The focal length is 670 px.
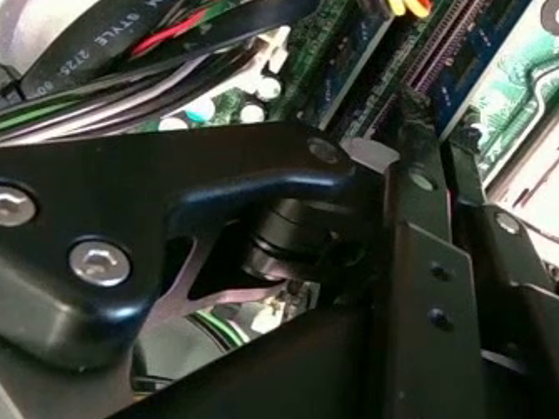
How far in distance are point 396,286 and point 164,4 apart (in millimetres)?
56

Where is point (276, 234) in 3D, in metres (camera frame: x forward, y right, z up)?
(0.111, 0.000, -0.004)

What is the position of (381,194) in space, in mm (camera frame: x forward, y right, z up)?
(118, 18, 3)

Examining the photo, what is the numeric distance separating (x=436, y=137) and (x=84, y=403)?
0.092m

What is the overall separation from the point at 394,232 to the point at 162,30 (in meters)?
0.051

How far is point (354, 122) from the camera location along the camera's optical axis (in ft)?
0.566

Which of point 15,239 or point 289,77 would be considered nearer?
point 15,239

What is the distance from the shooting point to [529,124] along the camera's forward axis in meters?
0.172

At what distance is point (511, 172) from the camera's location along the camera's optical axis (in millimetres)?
179

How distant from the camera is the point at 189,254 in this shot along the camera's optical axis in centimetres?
9.9

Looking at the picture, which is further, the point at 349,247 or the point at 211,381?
the point at 349,247

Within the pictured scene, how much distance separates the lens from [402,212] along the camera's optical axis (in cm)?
10.9

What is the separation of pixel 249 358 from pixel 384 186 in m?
0.052

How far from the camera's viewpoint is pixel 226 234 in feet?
0.369

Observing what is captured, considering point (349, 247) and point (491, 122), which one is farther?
point (491, 122)

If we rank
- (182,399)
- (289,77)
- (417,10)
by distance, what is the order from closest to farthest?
(182,399)
(417,10)
(289,77)

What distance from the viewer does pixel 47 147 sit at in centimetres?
8.7

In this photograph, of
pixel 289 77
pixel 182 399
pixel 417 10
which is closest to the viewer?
pixel 182 399

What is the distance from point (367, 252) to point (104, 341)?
0.054m

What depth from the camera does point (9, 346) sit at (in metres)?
0.073

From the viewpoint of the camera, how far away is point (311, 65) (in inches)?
6.49

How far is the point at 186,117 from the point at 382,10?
0.084 meters

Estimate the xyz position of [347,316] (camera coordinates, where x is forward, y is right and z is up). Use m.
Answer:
(0.089, 0.009, -0.014)
